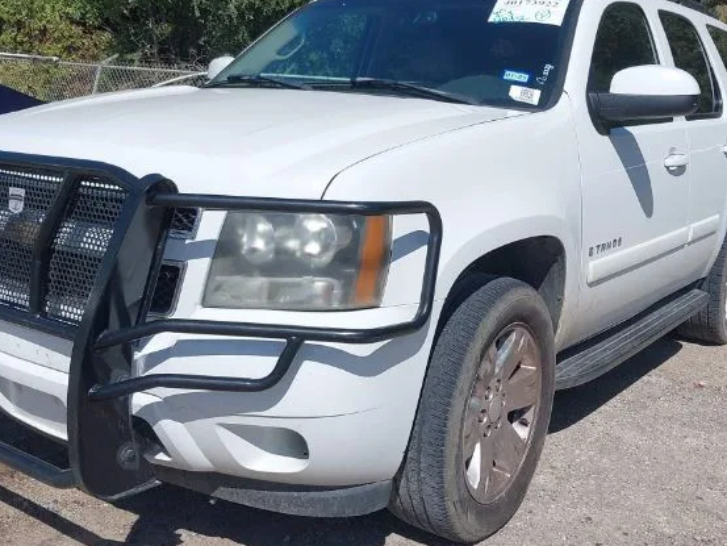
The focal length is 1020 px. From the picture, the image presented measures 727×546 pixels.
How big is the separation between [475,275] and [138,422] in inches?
48.0

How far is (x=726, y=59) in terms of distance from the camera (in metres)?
5.96

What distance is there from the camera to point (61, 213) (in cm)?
295

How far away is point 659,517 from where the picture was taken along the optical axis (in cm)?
393

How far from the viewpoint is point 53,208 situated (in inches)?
116

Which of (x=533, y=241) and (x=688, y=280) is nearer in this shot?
(x=533, y=241)

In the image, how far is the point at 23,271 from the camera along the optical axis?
3147 mm

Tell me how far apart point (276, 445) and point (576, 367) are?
164 cm

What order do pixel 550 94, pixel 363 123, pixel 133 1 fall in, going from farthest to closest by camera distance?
pixel 133 1
pixel 550 94
pixel 363 123

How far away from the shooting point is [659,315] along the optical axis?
5.08 m

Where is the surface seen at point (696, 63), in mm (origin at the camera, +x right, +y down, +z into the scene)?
(1784, -1121, 5456)

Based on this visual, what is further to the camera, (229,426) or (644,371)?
(644,371)

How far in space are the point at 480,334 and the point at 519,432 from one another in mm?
647

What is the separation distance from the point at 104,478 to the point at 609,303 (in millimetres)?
2336

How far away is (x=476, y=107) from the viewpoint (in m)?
3.82

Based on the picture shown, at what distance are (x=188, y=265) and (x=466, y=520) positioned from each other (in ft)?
4.24

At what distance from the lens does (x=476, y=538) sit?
11.6ft

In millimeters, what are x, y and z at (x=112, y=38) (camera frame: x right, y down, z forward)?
(-4387, -4089, 17772)

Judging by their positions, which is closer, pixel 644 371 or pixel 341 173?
pixel 341 173

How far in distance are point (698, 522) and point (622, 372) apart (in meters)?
1.89

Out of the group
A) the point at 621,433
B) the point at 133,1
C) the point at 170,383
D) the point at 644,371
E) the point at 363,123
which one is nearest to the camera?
the point at 170,383

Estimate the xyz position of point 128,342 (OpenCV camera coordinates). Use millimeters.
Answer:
(-660, 195, 2877)

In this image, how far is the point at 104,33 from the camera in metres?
18.4
